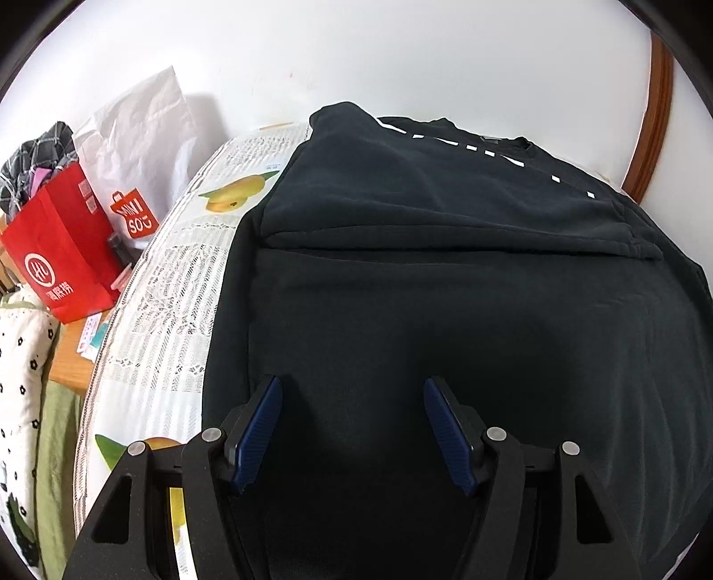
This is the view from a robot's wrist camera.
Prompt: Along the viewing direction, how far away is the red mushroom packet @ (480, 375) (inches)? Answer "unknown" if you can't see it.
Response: unknown

